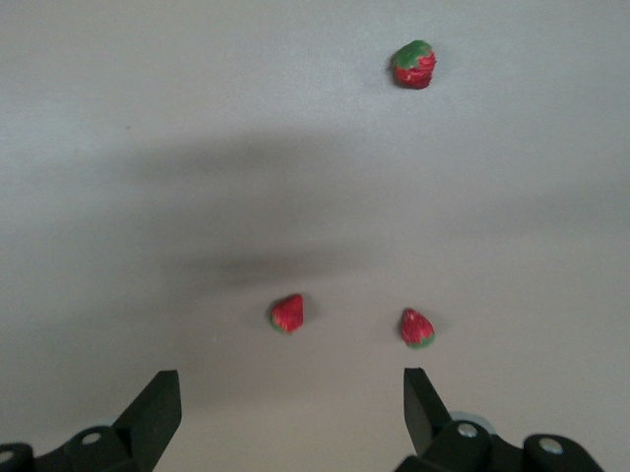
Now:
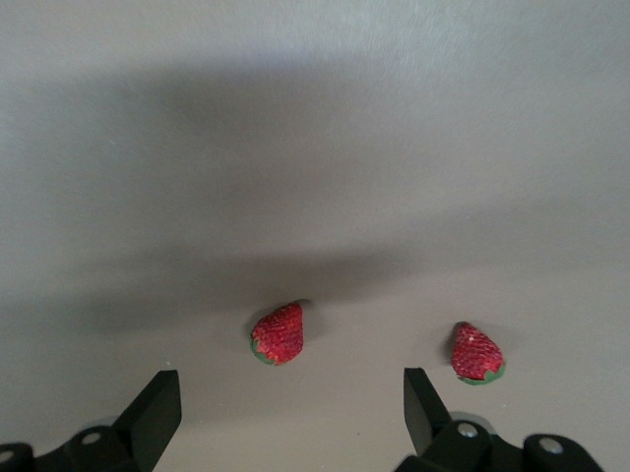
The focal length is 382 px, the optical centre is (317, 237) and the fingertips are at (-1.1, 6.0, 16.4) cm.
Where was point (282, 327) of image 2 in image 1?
[289, 307]
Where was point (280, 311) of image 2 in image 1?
[288, 298]
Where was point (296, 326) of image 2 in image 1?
[299, 308]
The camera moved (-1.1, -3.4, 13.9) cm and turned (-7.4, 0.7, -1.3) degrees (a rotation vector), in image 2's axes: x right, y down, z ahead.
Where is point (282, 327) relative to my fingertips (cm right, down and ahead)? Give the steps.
Match in image 1: (289, 307)
Lens distortion: small
Corrected for the turn = (289, 307) rotated by (7.4, -0.7, 1.3) degrees = (284, 256)
Parallax in y = 256 - 327 = -71 px
Pixels from centre = 256 - 237 = 19 px
Depth = (focal length · move down - pixels from centre · move ahead) / parallax = (382 · (-3.4) - 19 · 13.9) / (-71) = (-1298.8 - 264.1) / (-71) = -1562.9 / (-71) = 22.0 cm
Right of the camera = (x - centre x) · depth / focal length = (282 - 317) · 22.0 / 382 = -2.0 cm
Down from the camera = (y - centre y) · depth / focal length = (327 - 237) · 22.0 / 382 = 5.2 cm
Offset = (right, down, depth) - fingertips = (-2.0, 5.2, 22.0) - (-1.1, 6.0, 16.4) = (-0.9, -0.8, 5.6) cm
Would closing now pinch that exact spot? no
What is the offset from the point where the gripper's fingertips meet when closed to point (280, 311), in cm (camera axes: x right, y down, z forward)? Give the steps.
Match in image 1: (288, 298)
Lens distortion: small
Corrected for the turn = (288, 298) rotated by (7.4, -0.7, 1.3) degrees = (283, 247)
Parallax in y = 247 - 311 = -64 px
Pixels from centre = 247 - 237 = 10 px
Depth = (focal length · move down - pixels from centre · move ahead) / parallax = (382 · (-3.4) - 10 · 13.9) / (-64) = (-1298.8 - 139) / (-64) = -1437.8 / (-64) = 22.5 cm
Right of the camera = (x - centre x) · depth / focal length = (280 - 317) · 22.5 / 382 = -2.2 cm
Down from the camera = (y - centre y) · depth / focal length = (311 - 237) · 22.5 / 382 = 4.4 cm
Offset = (right, down, depth) - fingertips = (-2.2, 4.4, 22.5) - (-1.1, 6.0, 16.4) = (-1.1, -1.6, 6.1) cm
Would closing now pinch that exact spot? no
